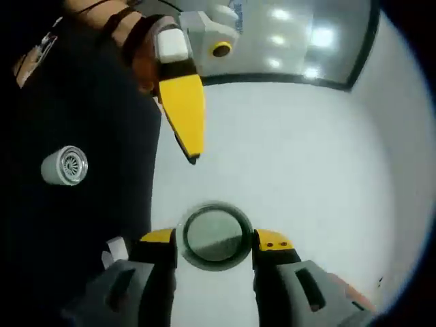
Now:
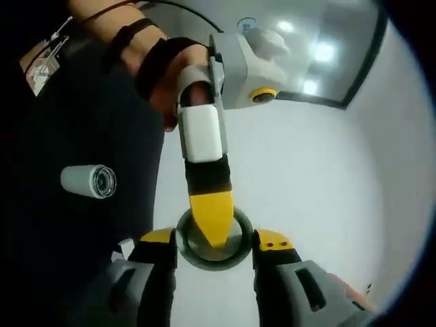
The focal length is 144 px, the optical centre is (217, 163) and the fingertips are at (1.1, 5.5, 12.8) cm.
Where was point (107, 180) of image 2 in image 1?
[79, 164]
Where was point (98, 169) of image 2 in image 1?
[68, 151]
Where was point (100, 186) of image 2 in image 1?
[71, 171]
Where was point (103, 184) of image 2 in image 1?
[76, 170]
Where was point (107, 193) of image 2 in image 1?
[79, 179]
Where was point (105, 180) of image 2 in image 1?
[77, 165]
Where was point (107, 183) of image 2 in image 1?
[79, 167]
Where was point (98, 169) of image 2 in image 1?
[66, 151]
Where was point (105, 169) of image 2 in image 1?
[74, 151]
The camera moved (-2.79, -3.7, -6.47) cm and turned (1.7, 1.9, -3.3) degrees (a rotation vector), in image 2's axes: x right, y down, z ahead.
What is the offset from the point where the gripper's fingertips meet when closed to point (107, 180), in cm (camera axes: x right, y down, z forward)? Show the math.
Match in image 1: (79, 164)
Lens distortion: too large to triangulate
Estimated depth ~ 20.0 cm
Right of the camera ~ -19.7 cm
Down from the camera ~ 3.2 cm
From the fingertips = (right, down, depth) - fingertips = (-19.7, 3.2, 20.0) - (1.1, 5.5, 12.8) = (-20.8, -2.3, 7.2) cm
Would the fingertips close on that exact spot? no
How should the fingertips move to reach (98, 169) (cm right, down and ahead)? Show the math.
Match in image 1: (68, 151)
Lens distortion: too large to triangulate
Estimated depth ~ 18.2 cm
Right of the camera ~ -20.3 cm
Down from the camera ~ 1.1 cm
From the fingertips = (right, down, depth) - fingertips = (-20.3, 1.1, 18.2) - (1.1, 5.5, 12.8) = (-21.4, -4.4, 5.4) cm
Would the fingertips close on that exact spot? no
